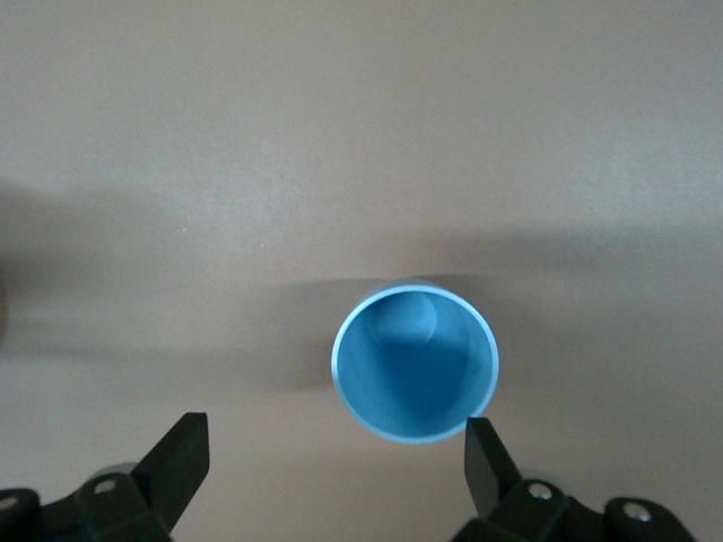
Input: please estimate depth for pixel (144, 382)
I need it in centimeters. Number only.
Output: 32.3
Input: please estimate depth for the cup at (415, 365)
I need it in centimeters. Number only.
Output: 30.0
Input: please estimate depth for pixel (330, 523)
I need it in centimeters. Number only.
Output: 33.5
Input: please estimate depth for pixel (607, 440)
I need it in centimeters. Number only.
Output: 32.2
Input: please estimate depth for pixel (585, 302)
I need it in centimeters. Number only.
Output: 30.9
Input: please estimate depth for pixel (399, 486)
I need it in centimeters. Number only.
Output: 33.0
